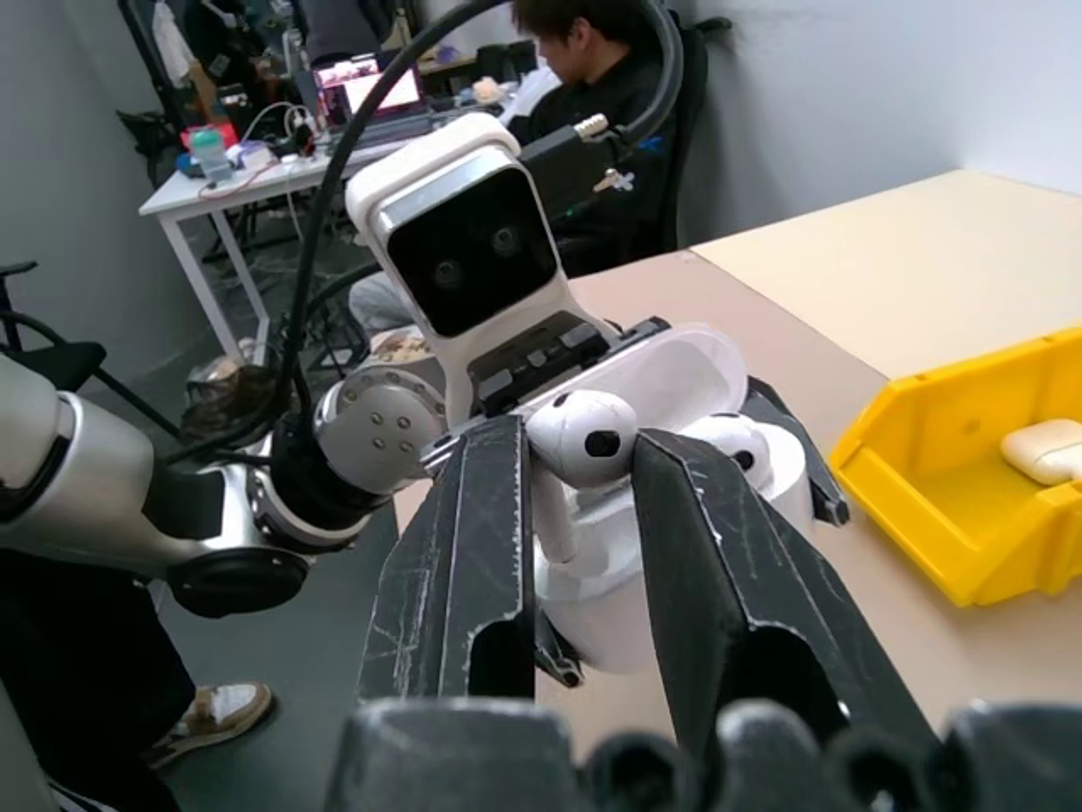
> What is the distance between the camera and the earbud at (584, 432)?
9.8 cm.
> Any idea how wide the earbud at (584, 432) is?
1.5 cm.
